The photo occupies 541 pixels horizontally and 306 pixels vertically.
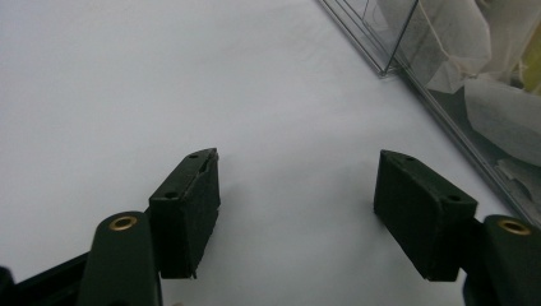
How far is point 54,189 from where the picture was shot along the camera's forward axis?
11.3 centimetres

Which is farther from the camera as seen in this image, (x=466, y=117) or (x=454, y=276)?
(x=466, y=117)

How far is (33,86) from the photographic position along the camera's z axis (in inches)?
5.59

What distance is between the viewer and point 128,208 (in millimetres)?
109

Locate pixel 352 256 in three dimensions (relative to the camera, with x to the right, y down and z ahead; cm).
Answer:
(2.9, 3.7, 9.9)

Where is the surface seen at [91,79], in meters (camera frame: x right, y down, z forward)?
(-0.094, -0.039, 0.144)

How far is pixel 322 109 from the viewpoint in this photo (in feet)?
0.436

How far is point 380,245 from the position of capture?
10.1 centimetres

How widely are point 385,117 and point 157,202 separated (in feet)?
0.352

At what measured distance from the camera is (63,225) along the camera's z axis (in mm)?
106

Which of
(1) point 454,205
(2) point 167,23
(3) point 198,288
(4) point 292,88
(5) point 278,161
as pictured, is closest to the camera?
(1) point 454,205

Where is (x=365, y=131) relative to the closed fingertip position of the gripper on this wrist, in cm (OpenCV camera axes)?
(3.4, -1.7, 1.3)

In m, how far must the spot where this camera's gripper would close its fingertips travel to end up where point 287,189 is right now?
0.008

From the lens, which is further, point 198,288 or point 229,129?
point 229,129

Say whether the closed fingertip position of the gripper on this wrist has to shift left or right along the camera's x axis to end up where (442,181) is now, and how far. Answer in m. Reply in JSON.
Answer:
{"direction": "right", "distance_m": 0.035}

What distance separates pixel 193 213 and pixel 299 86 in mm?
92

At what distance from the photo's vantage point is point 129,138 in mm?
125

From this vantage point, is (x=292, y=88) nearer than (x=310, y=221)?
No

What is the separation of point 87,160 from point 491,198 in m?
0.169

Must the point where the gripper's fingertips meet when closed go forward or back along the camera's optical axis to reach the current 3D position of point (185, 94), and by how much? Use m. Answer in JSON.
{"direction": "forward", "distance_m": 0.025}

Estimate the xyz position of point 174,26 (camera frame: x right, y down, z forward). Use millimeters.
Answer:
(-58, -77, 166)

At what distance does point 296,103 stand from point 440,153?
2.66 inches

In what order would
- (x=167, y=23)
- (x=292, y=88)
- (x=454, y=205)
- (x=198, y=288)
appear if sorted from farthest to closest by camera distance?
1. (x=167, y=23)
2. (x=292, y=88)
3. (x=198, y=288)
4. (x=454, y=205)

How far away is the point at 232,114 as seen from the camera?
13.2 cm

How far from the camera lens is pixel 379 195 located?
0.299 ft

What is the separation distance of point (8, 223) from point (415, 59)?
18.4cm

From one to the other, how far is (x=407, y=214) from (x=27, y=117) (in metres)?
0.168
